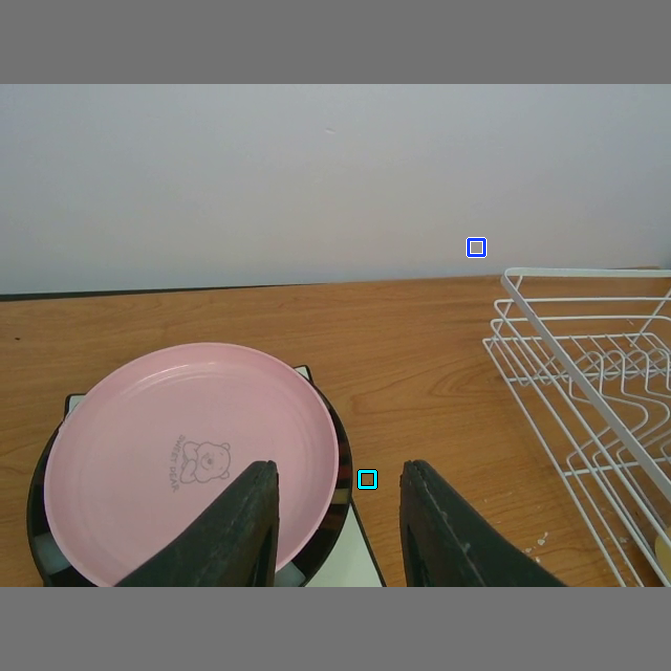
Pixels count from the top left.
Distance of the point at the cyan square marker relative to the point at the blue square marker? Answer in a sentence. The distance of the point at the blue square marker from the point at the cyan square marker is about 40 cm.
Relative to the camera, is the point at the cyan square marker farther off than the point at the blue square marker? nope
